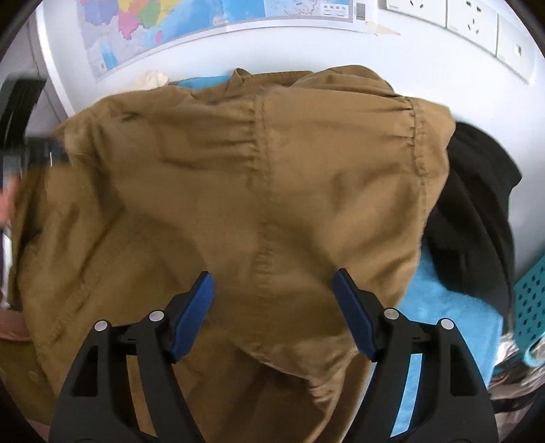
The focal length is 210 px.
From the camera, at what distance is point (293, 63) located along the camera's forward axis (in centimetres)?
27.0

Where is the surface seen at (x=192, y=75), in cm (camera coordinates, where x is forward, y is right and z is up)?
(33.0, -17.0, 30.9)

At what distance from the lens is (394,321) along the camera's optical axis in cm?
6.5

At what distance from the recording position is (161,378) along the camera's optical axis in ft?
0.14

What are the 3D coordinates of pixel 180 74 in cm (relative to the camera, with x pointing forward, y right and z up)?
(32.9, -19.9, 31.8)

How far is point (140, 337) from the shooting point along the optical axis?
0.06m

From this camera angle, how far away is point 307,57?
252mm

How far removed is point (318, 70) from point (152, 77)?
374mm

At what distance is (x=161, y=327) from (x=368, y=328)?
78mm

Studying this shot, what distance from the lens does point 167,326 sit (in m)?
0.07

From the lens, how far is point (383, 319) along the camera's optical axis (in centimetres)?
6.6

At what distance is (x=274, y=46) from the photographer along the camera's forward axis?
250mm

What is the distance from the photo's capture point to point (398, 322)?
0.212 feet

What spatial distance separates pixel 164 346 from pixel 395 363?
0.08 meters

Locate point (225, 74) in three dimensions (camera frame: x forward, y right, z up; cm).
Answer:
(31.9, -9.3, 28.6)
